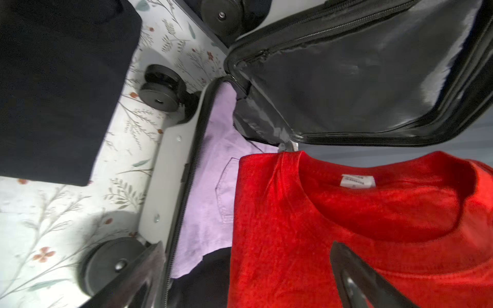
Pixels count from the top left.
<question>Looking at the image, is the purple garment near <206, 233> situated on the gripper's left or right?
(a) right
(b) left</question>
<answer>(b) left</answer>
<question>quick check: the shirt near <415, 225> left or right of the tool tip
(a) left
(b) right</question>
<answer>(b) right</answer>
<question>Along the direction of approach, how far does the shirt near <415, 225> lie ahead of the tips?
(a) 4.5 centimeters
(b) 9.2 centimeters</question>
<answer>(a) 4.5 centimeters</answer>
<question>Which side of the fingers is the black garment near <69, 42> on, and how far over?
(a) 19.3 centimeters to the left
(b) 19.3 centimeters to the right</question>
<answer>(a) 19.3 centimeters to the left</answer>
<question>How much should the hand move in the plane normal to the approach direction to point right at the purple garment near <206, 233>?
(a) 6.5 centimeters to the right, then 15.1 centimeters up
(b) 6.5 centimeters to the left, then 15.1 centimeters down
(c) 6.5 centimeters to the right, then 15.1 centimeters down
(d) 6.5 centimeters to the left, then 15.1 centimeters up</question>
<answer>(b) 6.5 centimeters to the left, then 15.1 centimeters down</answer>
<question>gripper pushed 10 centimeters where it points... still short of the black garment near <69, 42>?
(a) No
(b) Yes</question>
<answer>(b) Yes</answer>
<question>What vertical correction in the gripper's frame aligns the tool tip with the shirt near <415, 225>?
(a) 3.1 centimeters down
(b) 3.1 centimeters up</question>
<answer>(a) 3.1 centimeters down</answer>
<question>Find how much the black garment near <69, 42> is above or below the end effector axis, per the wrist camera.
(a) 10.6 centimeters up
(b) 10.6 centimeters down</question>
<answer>(a) 10.6 centimeters up</answer>
